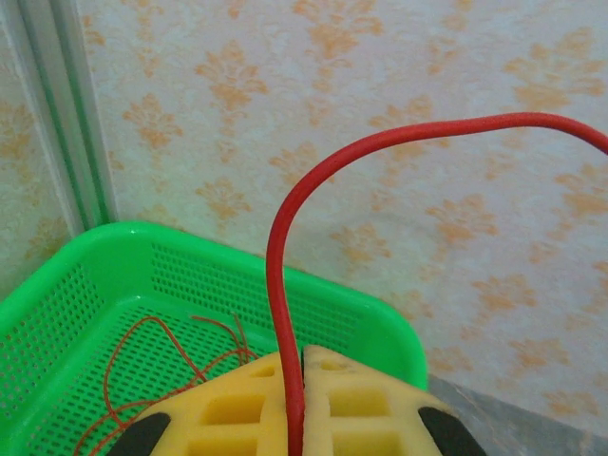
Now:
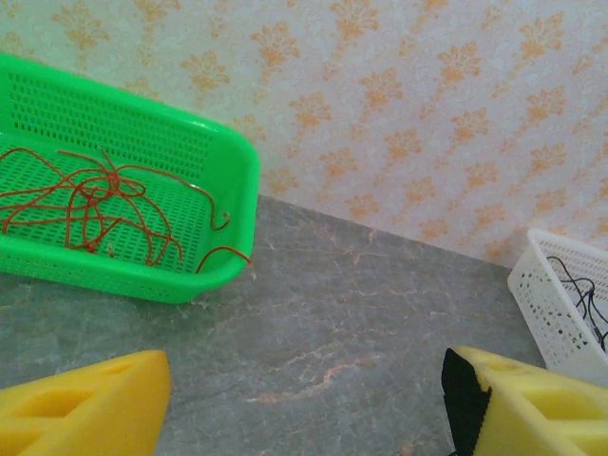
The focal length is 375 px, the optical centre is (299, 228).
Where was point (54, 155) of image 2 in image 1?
[187, 321]
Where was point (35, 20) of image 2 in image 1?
[180, 194]
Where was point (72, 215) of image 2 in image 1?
hidden
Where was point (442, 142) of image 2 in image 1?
out of view
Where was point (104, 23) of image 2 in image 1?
[246, 195]
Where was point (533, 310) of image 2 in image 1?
out of view
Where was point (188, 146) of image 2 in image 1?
[331, 321]
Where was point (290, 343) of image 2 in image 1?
out of view
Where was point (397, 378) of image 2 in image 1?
out of view
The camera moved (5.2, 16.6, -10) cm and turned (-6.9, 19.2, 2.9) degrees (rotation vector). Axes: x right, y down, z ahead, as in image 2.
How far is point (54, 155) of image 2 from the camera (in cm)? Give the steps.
In image 1: (187, 321)
Lens distortion: small
With the camera's turn undone = (187, 321) rotated by (6.9, -19.2, -2.9) degrees = (39, 296)
Shift in y = 296 - 155 = 141 px
Pixels from centre = 296 - 228 = 68 px
Depth = (focal length * move down - pixels from centre * move ahead) / shift = (375 * 16.6 - 68 * (-10)) / 141 = (6225 - (-680)) / 141 = 6905 / 141 = 49.0 cm
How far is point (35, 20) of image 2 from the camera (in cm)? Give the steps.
In image 1: (180, 194)
Lens distortion: small
With the camera's turn undone = (180, 194) rotated by (6.9, -19.2, -2.9) degrees = (11, 147)
Shift in y = 147 - 20 = 127 px
Pixels from centre = 147 - 228 = -81 px
Depth = (focal length * move down - pixels from centre * move ahead) / shift = (375 * 16.6 - (-81) * (-10)) / 127 = (6225 - 810) / 127 = 5415 / 127 = 42.6 cm
